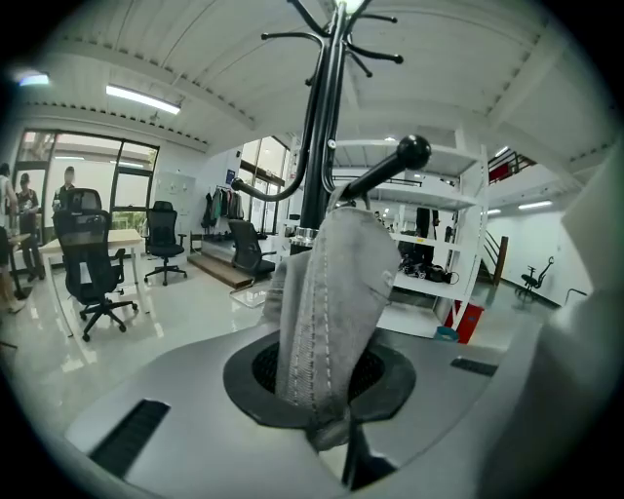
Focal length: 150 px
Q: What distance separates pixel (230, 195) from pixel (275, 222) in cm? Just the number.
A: 248
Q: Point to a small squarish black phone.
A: not in view
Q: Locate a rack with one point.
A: (320, 146)
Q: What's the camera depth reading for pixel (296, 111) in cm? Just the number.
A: 184
